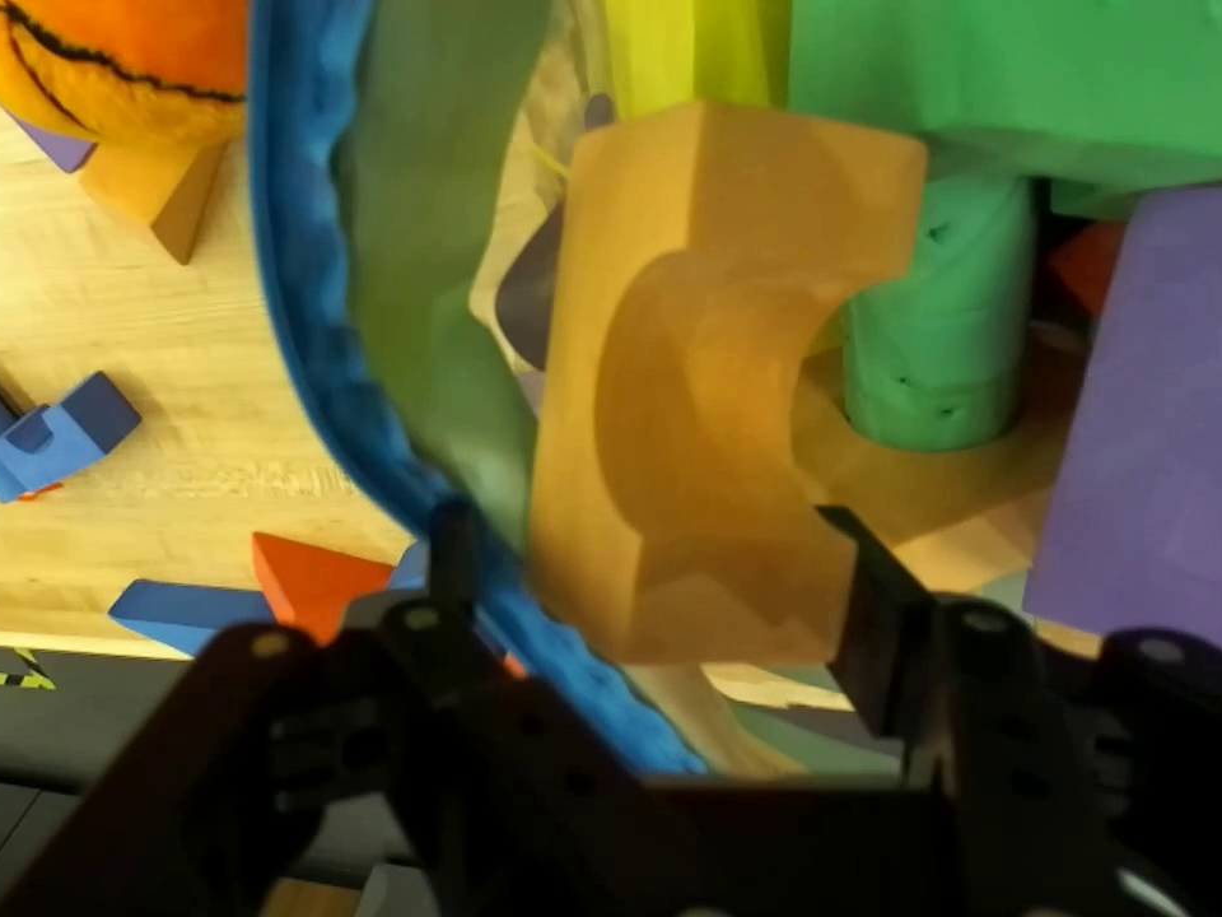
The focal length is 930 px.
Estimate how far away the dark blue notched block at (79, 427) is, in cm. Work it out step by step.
Physical size ~ 8.1 cm
Edge pixels: (8, 469), (126, 400)
Size in the image = sqrt((126 - 8)**2 + (469 - 400)**2) = 137 px
Distance from the camera = focal length * physical size / size in the image = 930 * 8.1 / 137 = 55.0 cm
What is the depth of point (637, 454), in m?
0.142
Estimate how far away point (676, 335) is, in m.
0.139
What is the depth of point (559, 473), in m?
0.148
